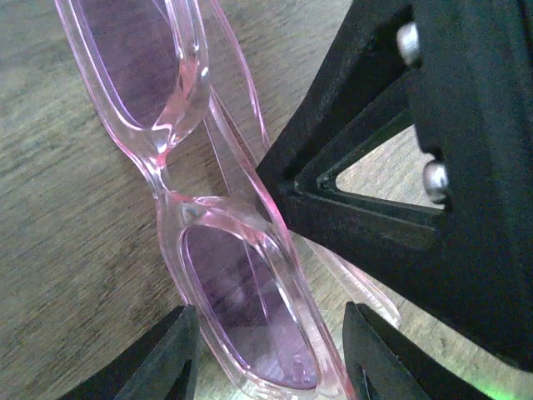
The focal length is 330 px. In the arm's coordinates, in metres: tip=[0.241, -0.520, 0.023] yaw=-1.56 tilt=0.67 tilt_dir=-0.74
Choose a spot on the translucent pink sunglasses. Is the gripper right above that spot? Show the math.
Translucent pink sunglasses: at (241, 292)
Where the gripper would land: (251, 309)
Offset right in the image ≈ -0.003 m
Offset up in the image ≈ 0.006 m
Image right, in the arm's axes = (cos(yaw), sin(yaw)) = (cos(-1.56), sin(-1.56)) = (0.011, -1.000)
Image up, in the arm's axes = (-sin(yaw), cos(yaw)) = (1.000, 0.011)
Move = offset right × image right + offset up × image up = -0.003 × (0.011, -1.000) + 0.006 × (1.000, 0.011) = (0.006, 0.003) m
New position = tip + move = (0.241, -0.520) + (0.006, 0.003) = (0.247, -0.517) m
Distance to move = √(0.006² + 0.003²) = 0.007 m
Lined up (within 0.02 m)? 0.007 < 0.02, so yes
